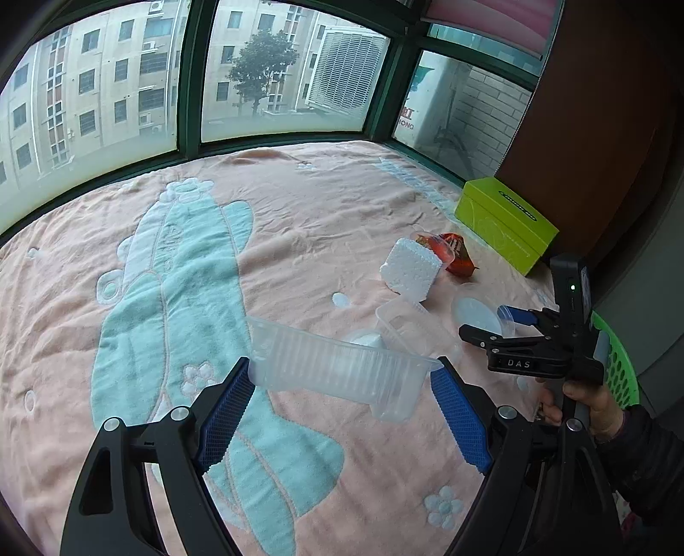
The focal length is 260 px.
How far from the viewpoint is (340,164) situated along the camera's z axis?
56.6 centimetres

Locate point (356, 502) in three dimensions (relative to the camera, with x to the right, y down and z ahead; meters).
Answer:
(0.012, 0.160, 0.152)

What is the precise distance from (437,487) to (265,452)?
5.78 inches

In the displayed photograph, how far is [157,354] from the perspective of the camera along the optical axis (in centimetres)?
19.4

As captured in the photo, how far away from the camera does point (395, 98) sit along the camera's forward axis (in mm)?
701

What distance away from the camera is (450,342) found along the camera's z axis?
0.920 feet

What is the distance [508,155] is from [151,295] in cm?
71.9

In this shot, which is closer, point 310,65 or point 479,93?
point 310,65

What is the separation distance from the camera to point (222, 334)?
226mm

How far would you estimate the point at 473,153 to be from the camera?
3.493ft

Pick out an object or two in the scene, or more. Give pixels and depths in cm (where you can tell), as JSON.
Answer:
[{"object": "pink blanket", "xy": [299, 221], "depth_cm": 36.9}, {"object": "ribbed clear plastic tray", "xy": [337, 368]}]

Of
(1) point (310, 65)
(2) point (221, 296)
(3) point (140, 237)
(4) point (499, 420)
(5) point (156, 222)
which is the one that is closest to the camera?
(4) point (499, 420)

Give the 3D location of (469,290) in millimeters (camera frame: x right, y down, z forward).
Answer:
(187, -1, 353)

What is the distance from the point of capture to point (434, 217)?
0.48 meters

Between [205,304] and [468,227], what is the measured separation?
0.50m

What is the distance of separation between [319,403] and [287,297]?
118mm

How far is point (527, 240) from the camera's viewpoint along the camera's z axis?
39.6cm

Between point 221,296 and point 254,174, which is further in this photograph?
point 254,174
